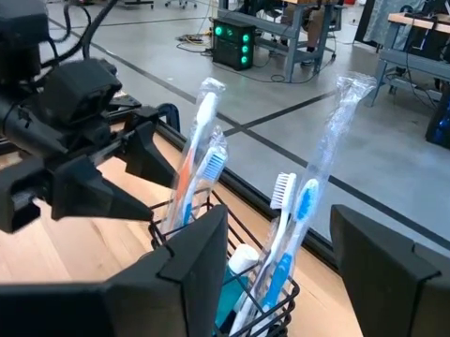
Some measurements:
1. What about the toothbrush at (281,197), within 30 centimeters of the jaw tips?
Yes.
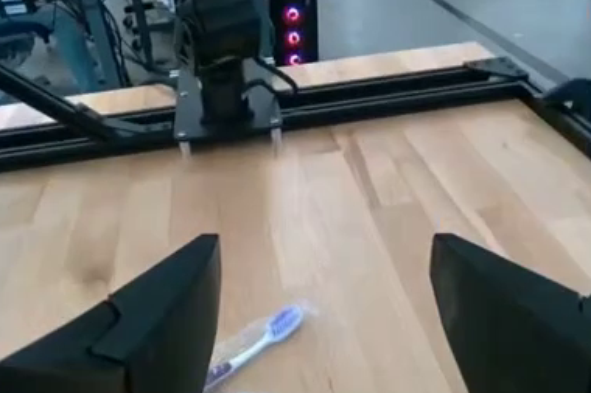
2. What about the toothbrush at (282,323), within 50 centimeters of the jaw tips?
Yes.
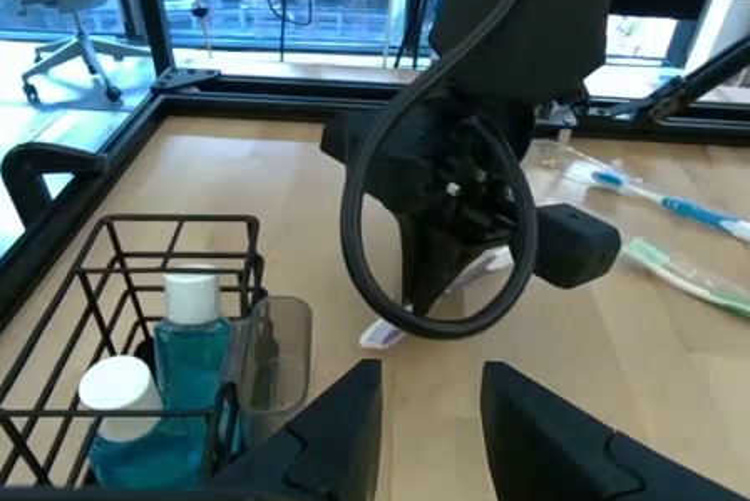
3. What about the white cap at (195,309), within 27 centimeters of the jaw tips?
Yes.
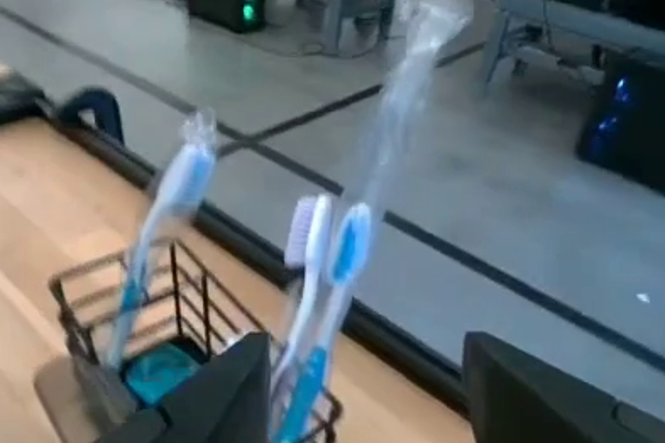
4. What about the toothbrush at (180,196), within 6.7 centimeters of the jaw tips?
No.
